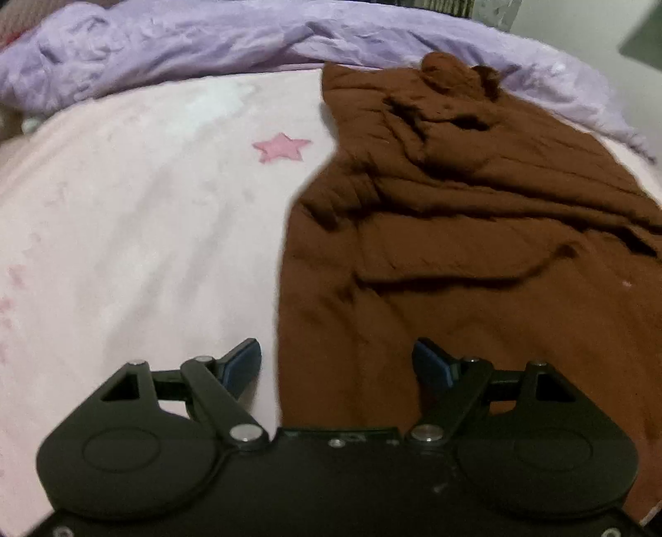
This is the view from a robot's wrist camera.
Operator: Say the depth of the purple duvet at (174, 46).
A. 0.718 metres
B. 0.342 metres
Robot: B. 0.342 metres
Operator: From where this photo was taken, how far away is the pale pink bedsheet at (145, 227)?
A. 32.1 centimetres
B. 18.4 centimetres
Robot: B. 18.4 centimetres
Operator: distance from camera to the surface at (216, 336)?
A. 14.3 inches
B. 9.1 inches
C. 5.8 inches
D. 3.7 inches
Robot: C. 5.8 inches
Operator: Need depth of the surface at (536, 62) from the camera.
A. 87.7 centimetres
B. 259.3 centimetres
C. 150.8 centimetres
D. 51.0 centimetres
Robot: D. 51.0 centimetres
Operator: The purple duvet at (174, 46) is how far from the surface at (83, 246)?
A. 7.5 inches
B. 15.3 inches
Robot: B. 15.3 inches
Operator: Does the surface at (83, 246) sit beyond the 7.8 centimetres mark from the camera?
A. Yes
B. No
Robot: A. Yes
